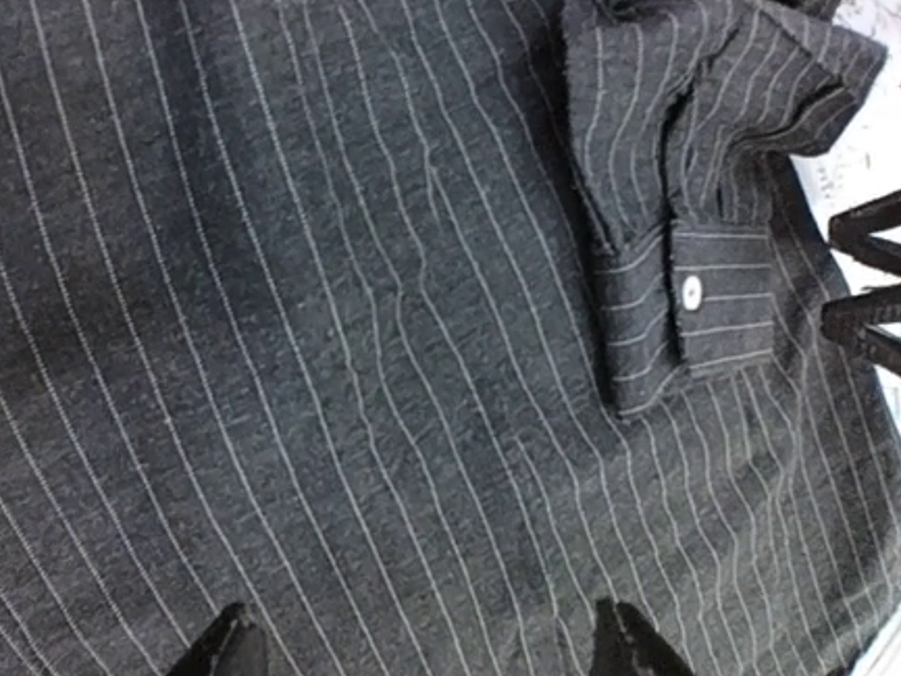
fingers to the cloth seen at (200,236) forward along the gripper's axis (cm) = 7.9
offset from gripper axis to the cloth seen at (200,236) (cm; use signs: + is left and up) = [5.1, 3.0]
